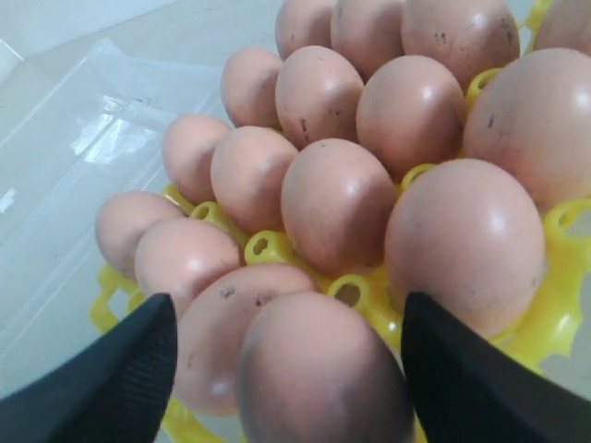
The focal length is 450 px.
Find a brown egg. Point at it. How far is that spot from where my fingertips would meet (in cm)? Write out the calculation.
Where the fingertips would meet: pixel (292, 323), depth ~ 12.0 cm
Brown egg: pixel (253, 156), depth ~ 17.7 cm
Forward = object depth - fingertip depth = 17.7 - 12.0 = 5.7 cm
Right of the fingertips ~ -1.5 cm
Down from the fingertips ~ -5.0 cm
Straight-line distance = sqrt(forward**2 + right**2 + down**2) = sqrt(5.7**2 + (-1.5)**2 + (-5.0)**2) = 7.7 cm
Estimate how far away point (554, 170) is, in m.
0.121
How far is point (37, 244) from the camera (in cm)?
40.1
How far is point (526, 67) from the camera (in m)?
0.127
